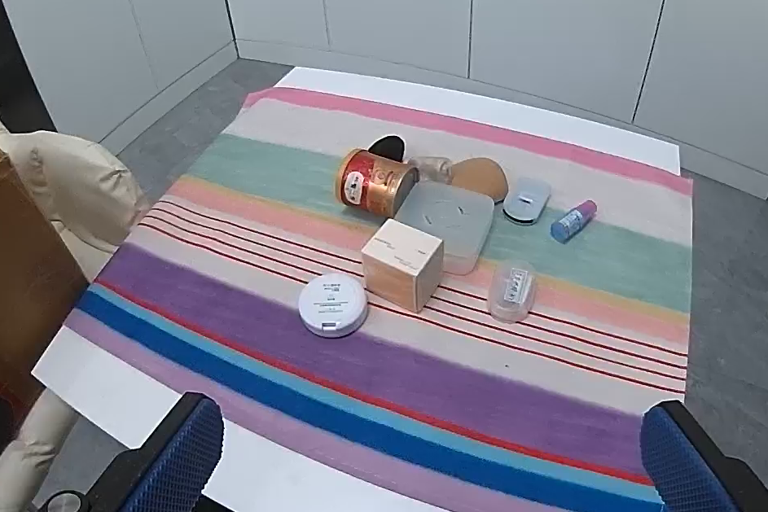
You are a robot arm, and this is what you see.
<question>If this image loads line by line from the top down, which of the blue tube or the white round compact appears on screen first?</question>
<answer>the blue tube</answer>
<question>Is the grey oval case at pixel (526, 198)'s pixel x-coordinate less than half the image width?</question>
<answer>no</answer>
